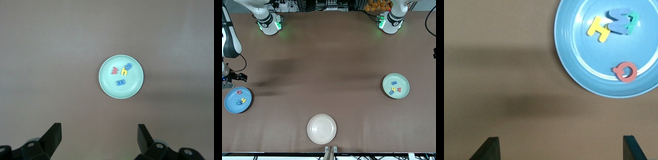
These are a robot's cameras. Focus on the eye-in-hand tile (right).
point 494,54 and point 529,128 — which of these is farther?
point 529,128

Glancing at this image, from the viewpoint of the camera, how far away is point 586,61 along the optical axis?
31.5 centimetres

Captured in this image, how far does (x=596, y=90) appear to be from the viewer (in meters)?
0.307

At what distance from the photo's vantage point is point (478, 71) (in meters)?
0.329

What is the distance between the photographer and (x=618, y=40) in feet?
1.008

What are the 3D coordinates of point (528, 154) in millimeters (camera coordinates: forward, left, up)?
(357, 36, -121)

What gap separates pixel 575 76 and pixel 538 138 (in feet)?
0.404

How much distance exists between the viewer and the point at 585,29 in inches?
12.01

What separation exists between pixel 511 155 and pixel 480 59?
0.162 m

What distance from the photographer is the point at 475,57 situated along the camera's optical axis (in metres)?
0.324

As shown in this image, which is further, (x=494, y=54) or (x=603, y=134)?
(x=603, y=134)

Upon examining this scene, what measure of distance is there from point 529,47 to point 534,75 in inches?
1.75

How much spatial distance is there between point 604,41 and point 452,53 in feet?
0.743

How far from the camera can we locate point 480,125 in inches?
13.69

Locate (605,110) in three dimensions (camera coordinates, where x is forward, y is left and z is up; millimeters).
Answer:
(338, -89, -50)

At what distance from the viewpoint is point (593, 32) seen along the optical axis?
301 millimetres

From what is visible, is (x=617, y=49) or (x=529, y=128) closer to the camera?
(x=617, y=49)

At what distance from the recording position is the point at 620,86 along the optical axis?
316mm

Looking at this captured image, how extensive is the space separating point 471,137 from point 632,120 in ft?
0.855

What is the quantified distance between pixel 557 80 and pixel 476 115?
0.448 feet

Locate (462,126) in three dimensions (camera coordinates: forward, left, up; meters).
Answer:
(0.348, 0.136, -0.071)
